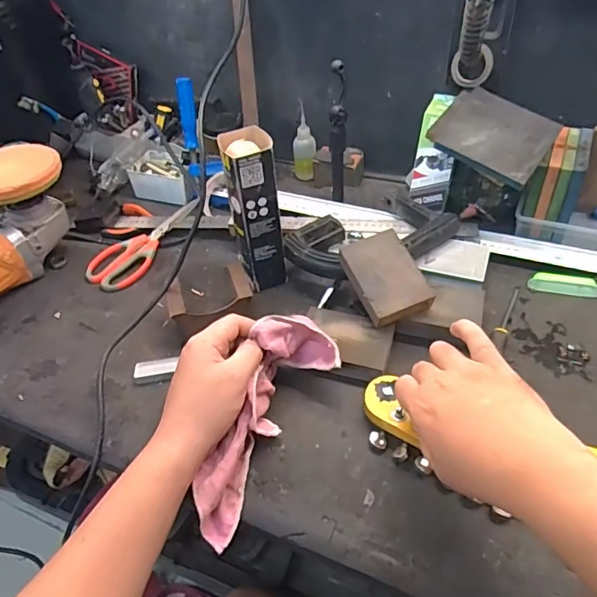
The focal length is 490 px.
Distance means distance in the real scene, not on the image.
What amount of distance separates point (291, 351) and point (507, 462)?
0.243 m

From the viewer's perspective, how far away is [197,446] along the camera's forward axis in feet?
1.426

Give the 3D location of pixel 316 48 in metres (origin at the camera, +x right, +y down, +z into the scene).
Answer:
(0.027, -0.366, 0.722)

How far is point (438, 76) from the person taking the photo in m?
0.691

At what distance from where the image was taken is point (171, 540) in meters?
0.783

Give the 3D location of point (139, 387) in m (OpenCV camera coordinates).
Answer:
(-0.175, 0.098, 0.543)

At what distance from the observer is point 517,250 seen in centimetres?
64.5

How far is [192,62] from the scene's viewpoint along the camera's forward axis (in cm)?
81.7

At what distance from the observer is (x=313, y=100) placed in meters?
0.770

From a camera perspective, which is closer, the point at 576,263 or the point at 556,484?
the point at 556,484

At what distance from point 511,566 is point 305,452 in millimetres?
196

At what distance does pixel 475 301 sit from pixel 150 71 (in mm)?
701

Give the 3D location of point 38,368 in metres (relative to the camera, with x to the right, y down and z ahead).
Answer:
(-0.305, 0.083, 0.578)

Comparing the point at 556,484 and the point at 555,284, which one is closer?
the point at 556,484

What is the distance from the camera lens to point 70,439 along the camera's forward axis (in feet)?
1.694

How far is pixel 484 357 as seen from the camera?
39.4 centimetres

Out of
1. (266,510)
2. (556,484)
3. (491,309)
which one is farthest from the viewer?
(491,309)

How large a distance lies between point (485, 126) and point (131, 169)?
0.543 m

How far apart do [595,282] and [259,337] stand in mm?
424

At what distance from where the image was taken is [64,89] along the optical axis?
2.946ft

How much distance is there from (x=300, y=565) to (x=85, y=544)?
1.511ft

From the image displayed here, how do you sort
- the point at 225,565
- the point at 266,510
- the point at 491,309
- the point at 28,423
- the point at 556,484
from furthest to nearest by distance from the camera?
the point at 225,565, the point at 491,309, the point at 28,423, the point at 266,510, the point at 556,484

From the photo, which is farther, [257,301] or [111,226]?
[111,226]
